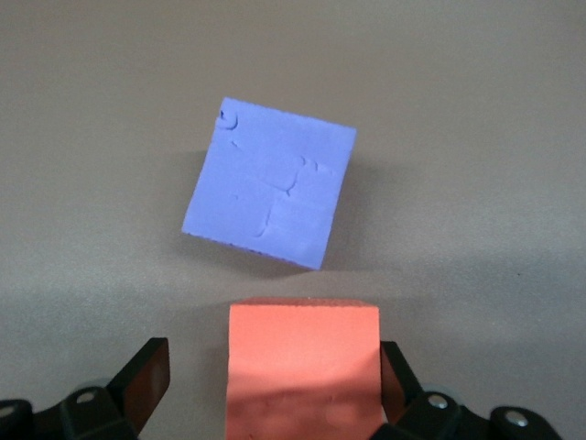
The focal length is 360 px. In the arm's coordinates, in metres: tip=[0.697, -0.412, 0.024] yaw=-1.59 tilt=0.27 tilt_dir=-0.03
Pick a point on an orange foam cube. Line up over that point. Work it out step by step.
Orange foam cube: at (304, 367)
Going straight down, the gripper lands at: (273, 358)
Offset right in the image ≈ 0.014 m
Offset up in the image ≈ 0.001 m
Image right, in the arm's axes = (cos(yaw), sin(yaw)) = (cos(-1.59), sin(-1.59)) = (-0.019, -1.000)
Image up, in the arm's axes = (-sin(yaw), cos(yaw)) = (1.000, -0.019)
Move = offset right * image right + offset up * image up = 0.014 * (-0.019, -1.000) + 0.001 * (1.000, -0.019) = (0.001, -0.014) m
Target = tip + move = (0.697, -0.412) + (0.001, -0.014) = (0.698, -0.426) m
Distance to move = sqrt(0.001^2 + (-0.014)^2) = 0.014 m
Lined up before the move (within 0.02 m)? 0.014 < 0.02, so yes
